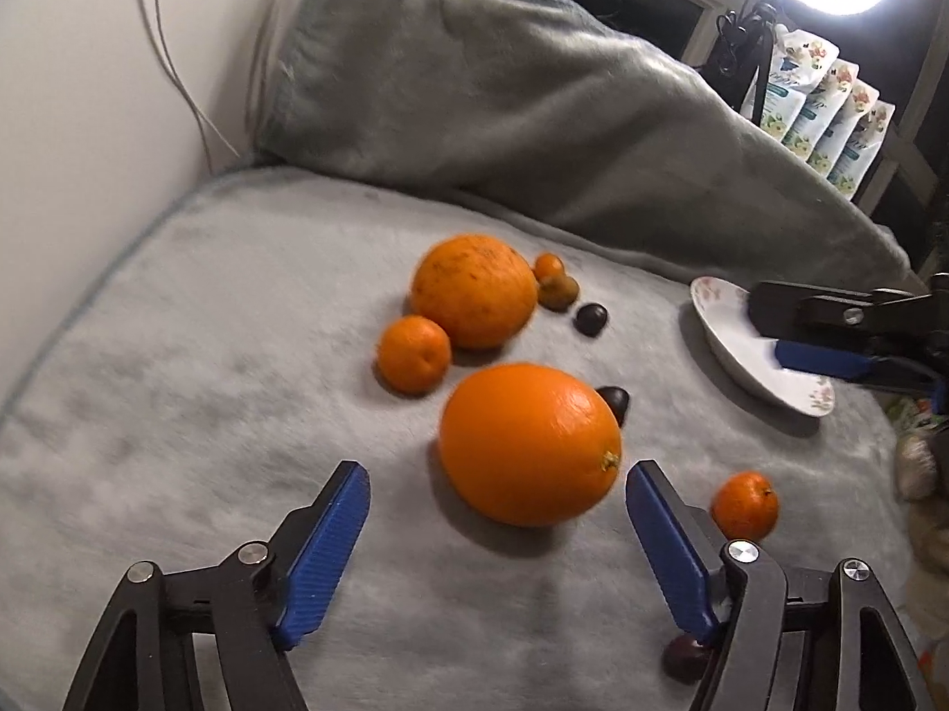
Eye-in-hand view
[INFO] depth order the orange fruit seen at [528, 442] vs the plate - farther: the plate
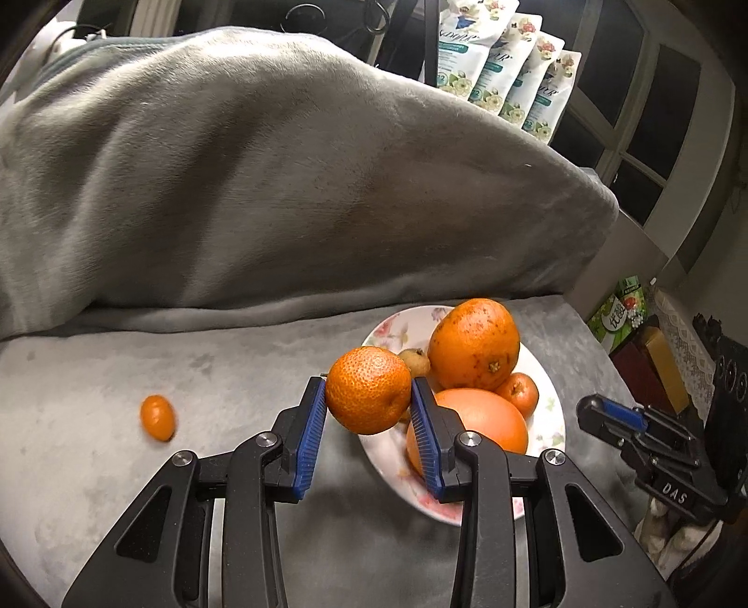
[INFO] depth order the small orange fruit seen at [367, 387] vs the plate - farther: the plate
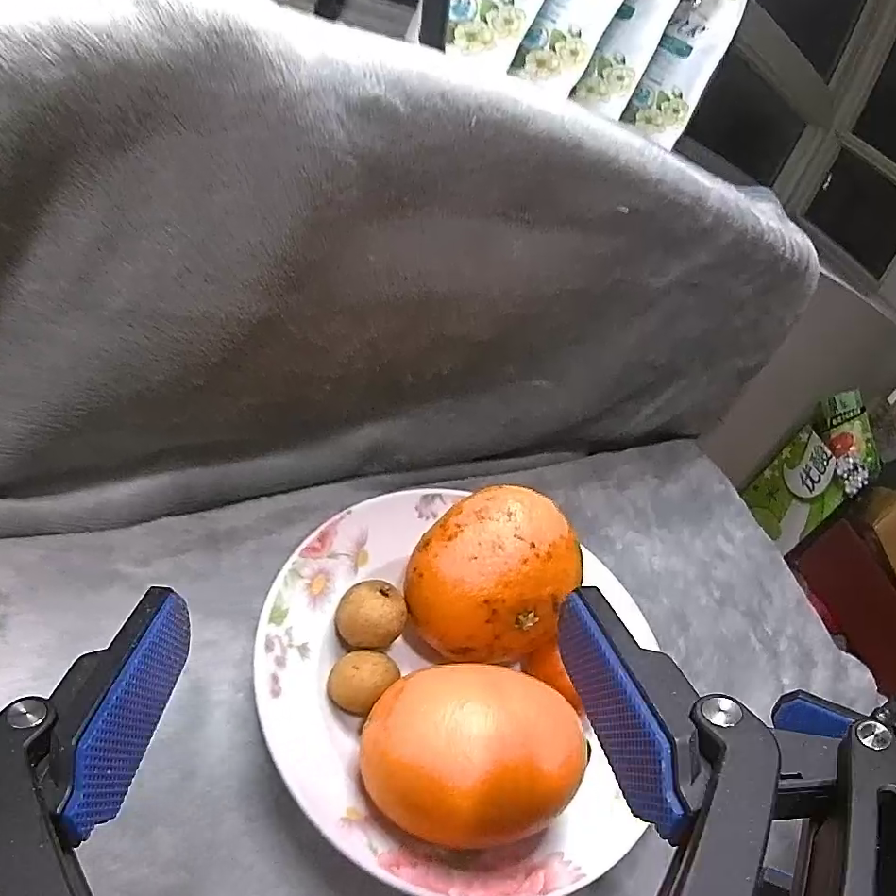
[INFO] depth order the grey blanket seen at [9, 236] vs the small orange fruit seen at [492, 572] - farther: the small orange fruit
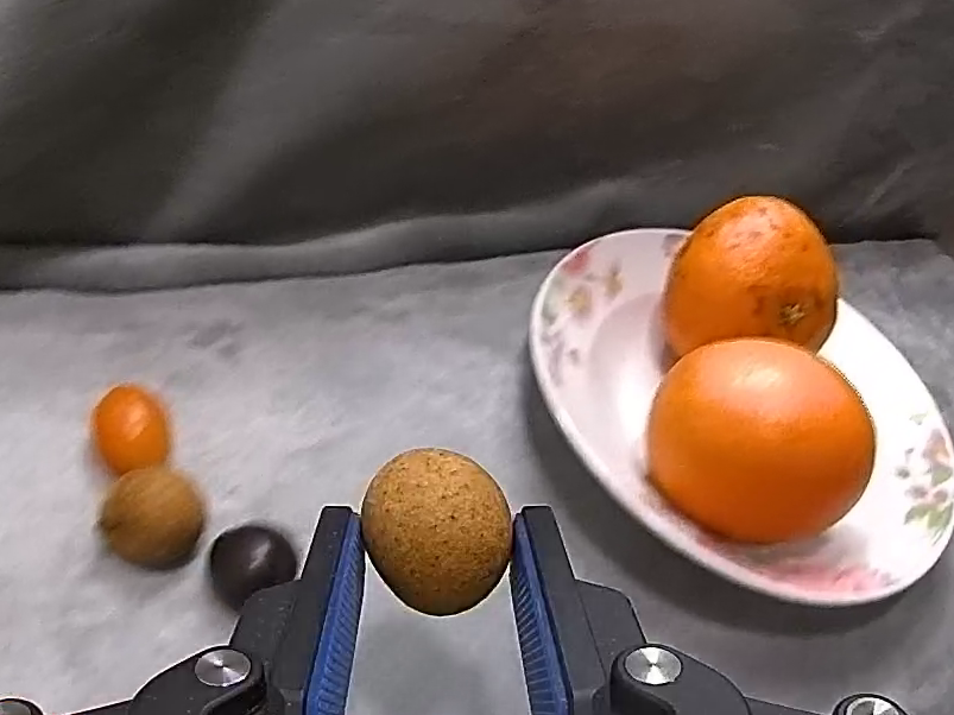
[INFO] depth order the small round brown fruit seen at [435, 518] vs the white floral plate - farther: the white floral plate
